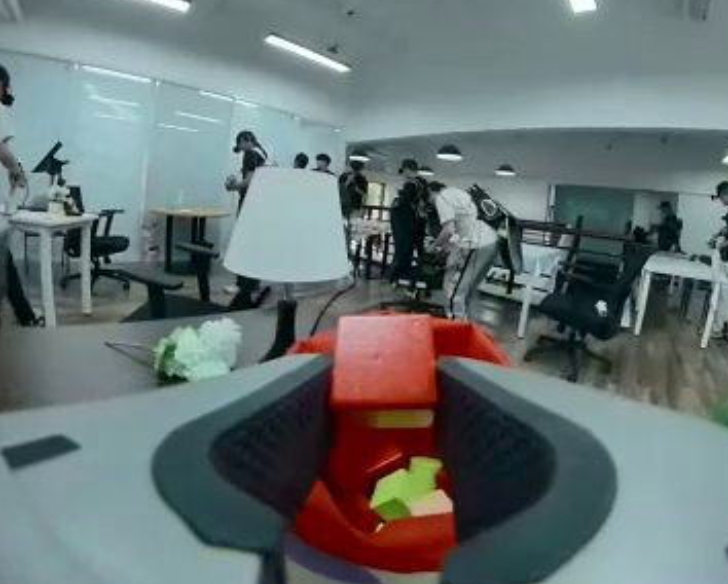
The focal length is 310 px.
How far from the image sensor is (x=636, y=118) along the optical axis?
2136 mm

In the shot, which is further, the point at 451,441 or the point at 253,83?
the point at 253,83

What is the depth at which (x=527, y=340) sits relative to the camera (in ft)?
8.121

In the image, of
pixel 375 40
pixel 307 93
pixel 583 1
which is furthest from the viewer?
pixel 307 93

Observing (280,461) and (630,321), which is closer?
(280,461)

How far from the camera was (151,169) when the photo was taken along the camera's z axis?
11.325ft

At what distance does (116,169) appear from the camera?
10.450 feet

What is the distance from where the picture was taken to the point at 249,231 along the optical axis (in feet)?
1.559

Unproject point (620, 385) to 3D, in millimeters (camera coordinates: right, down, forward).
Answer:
(1669, 727, 1730)

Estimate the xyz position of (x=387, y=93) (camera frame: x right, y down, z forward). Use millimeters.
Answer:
(343, -3153, 4256)

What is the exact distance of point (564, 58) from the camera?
2413mm

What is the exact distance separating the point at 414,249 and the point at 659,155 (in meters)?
4.217

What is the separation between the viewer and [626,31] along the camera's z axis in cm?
183.9

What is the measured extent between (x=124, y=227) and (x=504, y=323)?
180.46 inches

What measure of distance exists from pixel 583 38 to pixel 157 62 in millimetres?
5428

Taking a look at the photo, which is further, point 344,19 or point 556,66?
point 344,19

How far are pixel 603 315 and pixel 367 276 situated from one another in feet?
9.456

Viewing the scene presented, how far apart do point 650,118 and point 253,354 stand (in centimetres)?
384.9

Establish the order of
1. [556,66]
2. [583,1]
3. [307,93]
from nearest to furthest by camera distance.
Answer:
[583,1], [556,66], [307,93]

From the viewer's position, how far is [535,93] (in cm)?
280.1

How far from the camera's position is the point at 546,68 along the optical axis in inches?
102.53

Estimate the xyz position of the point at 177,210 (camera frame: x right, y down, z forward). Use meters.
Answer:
(-2.259, -0.871, 3.376)

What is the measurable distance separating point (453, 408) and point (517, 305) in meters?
3.713
